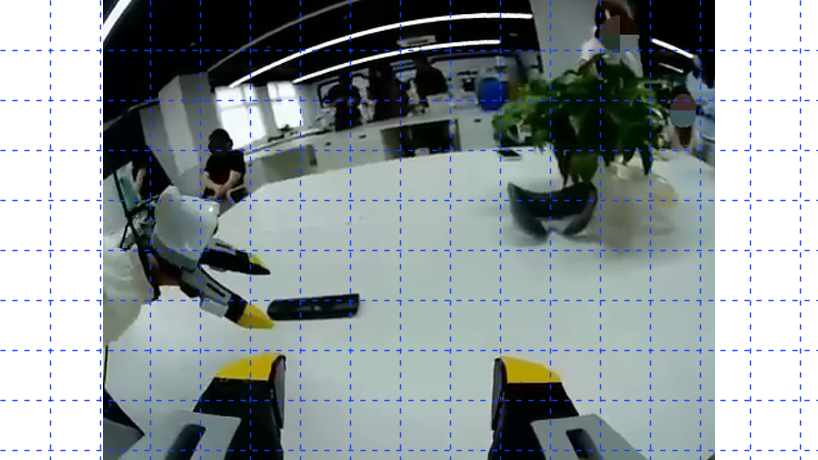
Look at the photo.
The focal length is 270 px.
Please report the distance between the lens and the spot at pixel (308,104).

4.42 metres

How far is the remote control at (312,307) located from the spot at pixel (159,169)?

2.60 metres

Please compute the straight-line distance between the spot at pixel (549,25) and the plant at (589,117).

2.70 metres

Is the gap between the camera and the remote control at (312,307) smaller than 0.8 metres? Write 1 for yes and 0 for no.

1

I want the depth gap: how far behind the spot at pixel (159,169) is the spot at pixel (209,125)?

1.31 metres

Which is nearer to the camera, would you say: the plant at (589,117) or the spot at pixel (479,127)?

The plant at (589,117)

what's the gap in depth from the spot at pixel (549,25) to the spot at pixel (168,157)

0.72 metres

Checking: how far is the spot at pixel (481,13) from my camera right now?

3.09 metres

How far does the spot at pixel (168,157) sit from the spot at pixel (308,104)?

2.71 metres

